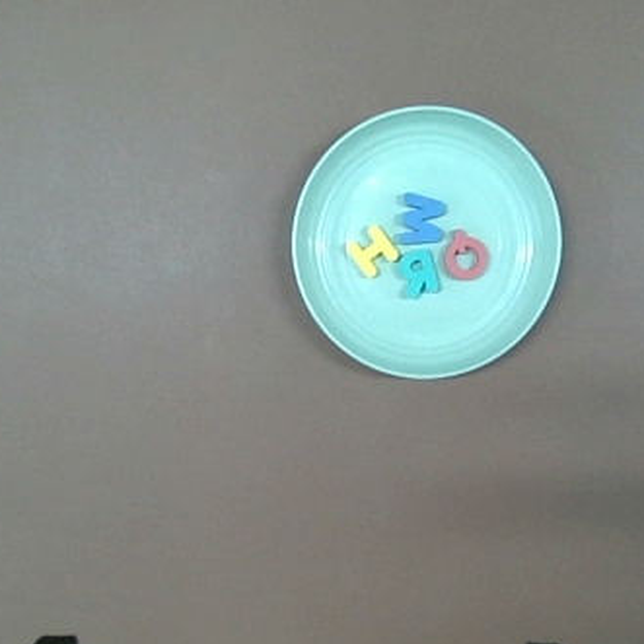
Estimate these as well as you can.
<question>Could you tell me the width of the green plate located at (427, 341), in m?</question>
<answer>0.199 metres wide.</answer>
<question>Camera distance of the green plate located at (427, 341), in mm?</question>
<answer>About 588 millimetres from the camera.</answer>
